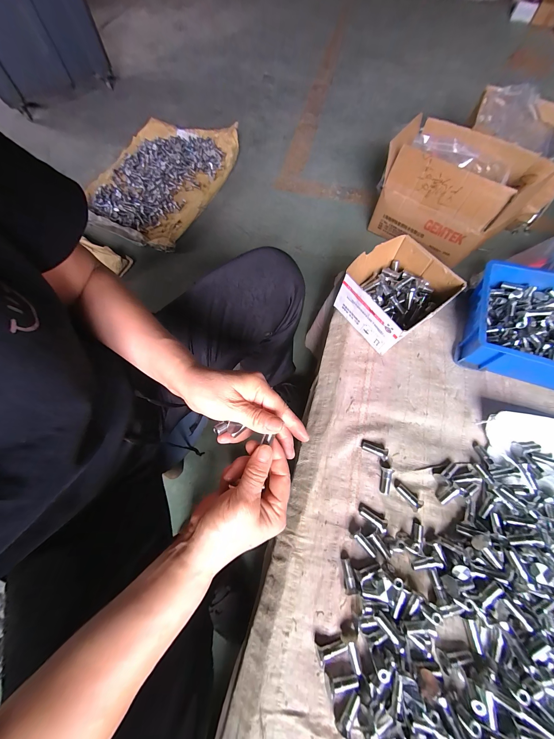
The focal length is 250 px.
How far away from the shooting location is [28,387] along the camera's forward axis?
16.8cm

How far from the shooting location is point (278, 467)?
0.818ft

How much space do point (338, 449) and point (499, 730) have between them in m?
0.307

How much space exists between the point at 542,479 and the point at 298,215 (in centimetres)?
109.6

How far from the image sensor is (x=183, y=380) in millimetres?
240

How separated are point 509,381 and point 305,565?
43.0 cm

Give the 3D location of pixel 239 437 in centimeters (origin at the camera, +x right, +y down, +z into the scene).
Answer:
(-4.0, 7.3, 26.7)

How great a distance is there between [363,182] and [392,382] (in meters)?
1.226

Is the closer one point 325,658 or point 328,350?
point 325,658

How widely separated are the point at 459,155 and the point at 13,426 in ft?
3.943

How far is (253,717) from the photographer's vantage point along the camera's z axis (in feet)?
0.901

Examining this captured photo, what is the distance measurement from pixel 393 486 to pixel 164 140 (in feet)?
5.442

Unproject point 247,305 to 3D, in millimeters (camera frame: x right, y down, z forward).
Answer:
(-44, -95, 373)

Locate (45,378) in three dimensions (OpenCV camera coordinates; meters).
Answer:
(-0.162, 0.006, 0.175)

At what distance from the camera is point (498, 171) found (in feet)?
2.635

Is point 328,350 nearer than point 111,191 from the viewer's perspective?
Yes

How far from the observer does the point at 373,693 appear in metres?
0.269

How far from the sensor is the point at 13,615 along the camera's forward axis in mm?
251

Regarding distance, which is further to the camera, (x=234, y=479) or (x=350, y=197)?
(x=350, y=197)

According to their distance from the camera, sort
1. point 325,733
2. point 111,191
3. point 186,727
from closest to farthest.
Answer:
point 186,727, point 325,733, point 111,191

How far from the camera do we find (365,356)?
1.417 ft

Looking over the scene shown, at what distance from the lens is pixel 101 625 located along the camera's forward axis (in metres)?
0.192

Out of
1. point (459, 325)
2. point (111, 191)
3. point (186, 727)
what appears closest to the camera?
point (186, 727)
